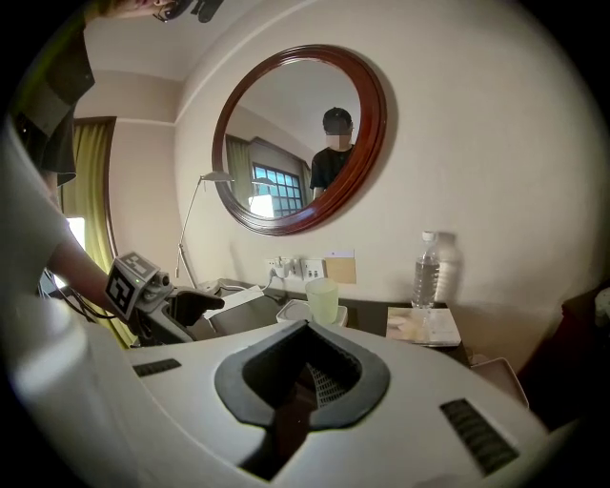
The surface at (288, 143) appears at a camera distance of 43 cm.
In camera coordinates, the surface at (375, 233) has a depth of 39 cm.
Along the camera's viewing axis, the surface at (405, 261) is 36 cm out.
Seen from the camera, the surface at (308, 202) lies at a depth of 45 cm.
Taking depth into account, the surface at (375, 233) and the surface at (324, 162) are 26 cm apart.
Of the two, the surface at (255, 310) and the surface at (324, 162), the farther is the surface at (255, 310).
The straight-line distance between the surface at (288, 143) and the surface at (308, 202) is 23 cm.
